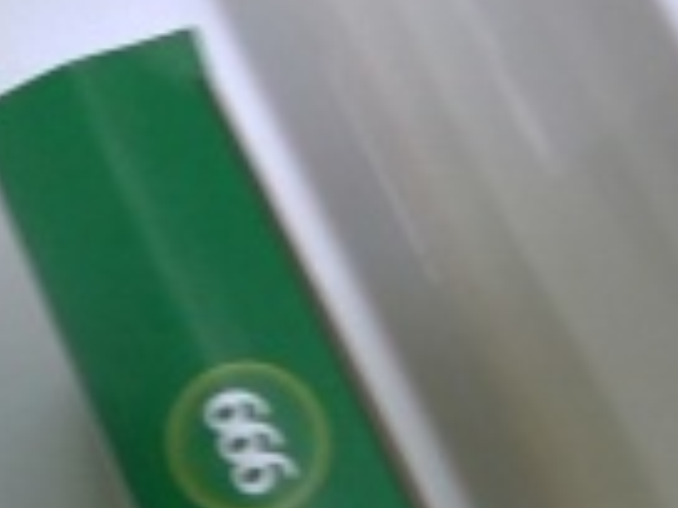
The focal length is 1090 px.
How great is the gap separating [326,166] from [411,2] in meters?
0.052

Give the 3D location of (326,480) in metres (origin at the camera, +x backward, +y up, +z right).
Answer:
(-0.112, -0.024, -0.001)

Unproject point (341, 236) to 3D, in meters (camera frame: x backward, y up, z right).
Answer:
(-0.268, 0.004, 0.001)

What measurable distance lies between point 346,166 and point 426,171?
0.020 metres

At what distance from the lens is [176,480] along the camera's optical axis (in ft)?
0.365

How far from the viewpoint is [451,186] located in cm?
26.2

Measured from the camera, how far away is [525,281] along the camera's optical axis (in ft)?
0.792

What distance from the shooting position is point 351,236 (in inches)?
10.58

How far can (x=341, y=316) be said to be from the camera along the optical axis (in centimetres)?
26.2

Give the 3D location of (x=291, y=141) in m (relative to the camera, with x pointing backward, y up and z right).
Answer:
(-0.275, 0.028, -0.012)

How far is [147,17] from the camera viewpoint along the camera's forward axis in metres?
0.279

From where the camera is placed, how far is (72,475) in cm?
24.6

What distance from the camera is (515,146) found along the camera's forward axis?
0.705 ft

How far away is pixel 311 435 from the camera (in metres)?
0.113

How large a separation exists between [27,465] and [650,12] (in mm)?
168

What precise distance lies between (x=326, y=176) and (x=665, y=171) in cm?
11.9
